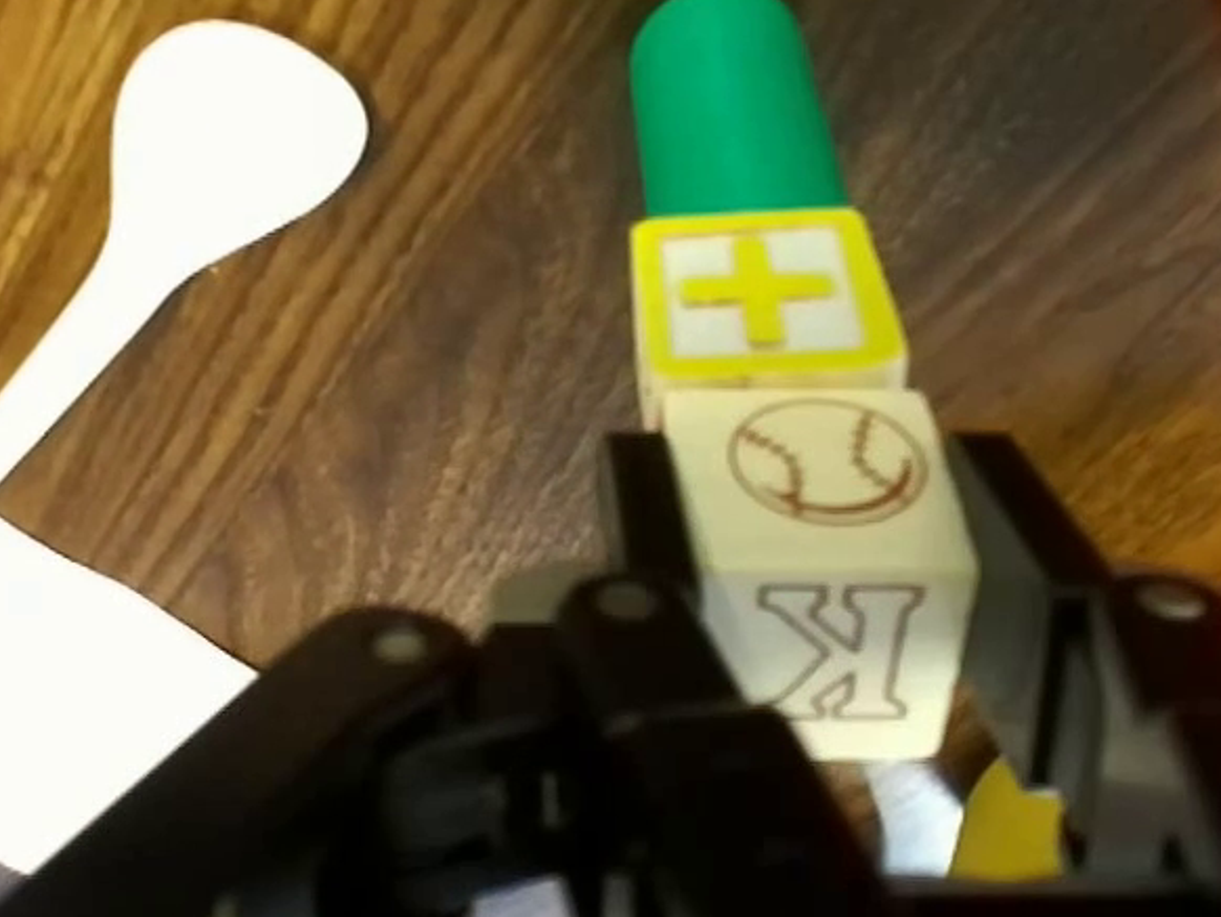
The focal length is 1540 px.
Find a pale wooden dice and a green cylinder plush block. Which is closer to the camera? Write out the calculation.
Pale wooden dice: at (833, 548), depth ≈ 15.4 cm
Green cylinder plush block: at (731, 129), depth ≈ 21.4 cm
Depths: 15.4 < 21.4
Closer: pale wooden dice
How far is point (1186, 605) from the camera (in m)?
0.125
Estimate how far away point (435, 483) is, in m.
0.322
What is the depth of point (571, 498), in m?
0.326
